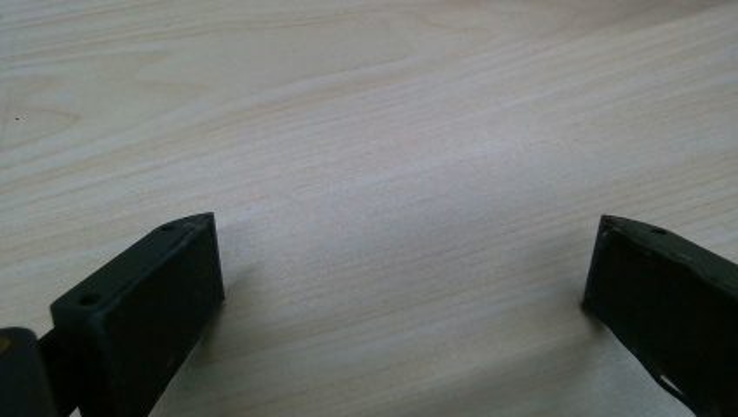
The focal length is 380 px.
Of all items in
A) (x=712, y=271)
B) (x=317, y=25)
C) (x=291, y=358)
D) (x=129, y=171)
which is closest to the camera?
(x=712, y=271)

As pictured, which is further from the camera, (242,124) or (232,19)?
(232,19)

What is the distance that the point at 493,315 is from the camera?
0.10 meters

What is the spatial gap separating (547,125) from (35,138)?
17.0 cm

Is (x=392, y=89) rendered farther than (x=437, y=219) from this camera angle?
Yes

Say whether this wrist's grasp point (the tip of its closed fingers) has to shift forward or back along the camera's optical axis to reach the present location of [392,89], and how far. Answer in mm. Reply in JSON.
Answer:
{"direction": "forward", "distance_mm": 19}

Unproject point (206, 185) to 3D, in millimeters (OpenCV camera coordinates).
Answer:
(-50, -7, 116)

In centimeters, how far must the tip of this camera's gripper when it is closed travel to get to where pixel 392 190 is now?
1.3

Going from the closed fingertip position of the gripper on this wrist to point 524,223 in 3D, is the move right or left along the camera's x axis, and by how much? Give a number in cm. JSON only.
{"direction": "right", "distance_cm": 3.6}

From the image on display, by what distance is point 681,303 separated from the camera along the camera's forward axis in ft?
0.21

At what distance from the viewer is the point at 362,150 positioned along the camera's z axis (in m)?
0.12

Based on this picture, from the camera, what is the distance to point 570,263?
10.7 centimetres

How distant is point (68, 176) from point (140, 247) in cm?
7.0

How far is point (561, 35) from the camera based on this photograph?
14.4 centimetres

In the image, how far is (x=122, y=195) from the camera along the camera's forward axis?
4.52 inches

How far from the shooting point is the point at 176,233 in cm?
7.8

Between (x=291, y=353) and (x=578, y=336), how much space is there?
0.248ft

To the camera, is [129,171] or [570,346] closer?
[570,346]

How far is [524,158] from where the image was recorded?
0.12m

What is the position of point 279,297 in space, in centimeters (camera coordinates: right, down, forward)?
(-2.4, 2.4, 10.1)

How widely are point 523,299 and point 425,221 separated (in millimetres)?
34

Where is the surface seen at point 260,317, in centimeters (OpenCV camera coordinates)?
(-2.9, 2.9, 10.0)

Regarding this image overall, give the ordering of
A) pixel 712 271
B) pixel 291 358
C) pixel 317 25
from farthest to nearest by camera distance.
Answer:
pixel 317 25, pixel 291 358, pixel 712 271

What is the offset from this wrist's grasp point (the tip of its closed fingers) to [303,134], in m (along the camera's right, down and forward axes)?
(-0.031, -0.032, 0.011)

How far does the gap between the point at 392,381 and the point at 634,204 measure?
0.09 metres

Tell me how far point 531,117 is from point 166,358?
0.405ft

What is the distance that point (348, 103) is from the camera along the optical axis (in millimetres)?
130
